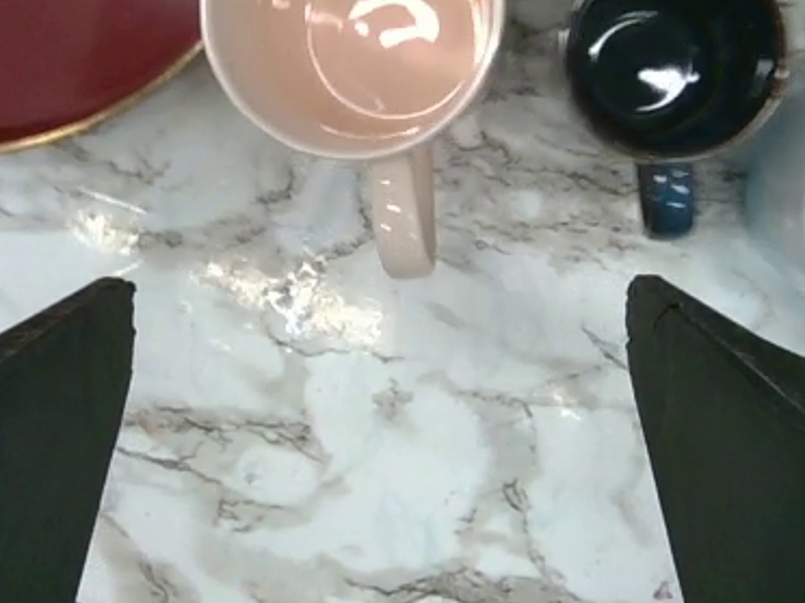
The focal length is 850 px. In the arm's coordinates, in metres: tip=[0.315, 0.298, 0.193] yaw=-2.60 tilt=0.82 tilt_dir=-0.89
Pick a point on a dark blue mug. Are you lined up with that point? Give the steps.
Dark blue mug: at (674, 44)
Going straight down, the gripper lands at: (467, 209)
Error right in the picture ≈ 0.075 m
Error up in the picture ≈ 0.061 m
Picture right, in the arm's axes = (cos(yaw), sin(yaw)) = (cos(-2.60), sin(-2.60)) = (-0.857, -0.516)
Picture up, in the arm's axes = (-sin(yaw), cos(yaw)) = (0.516, -0.857)
Move = error right × picture right + error up × picture up = 0.075 × (-0.857, -0.516) + 0.061 × (0.516, -0.857) = (-0.033, -0.091) m
New position = tip + move = (0.315, 0.298) + (-0.033, -0.091) = (0.282, 0.207) m
Distance to move = √((-0.033)² + (-0.091)²) = 0.097 m
Lined up (within 0.02 m)? 0.097 ≥ 0.02, so no
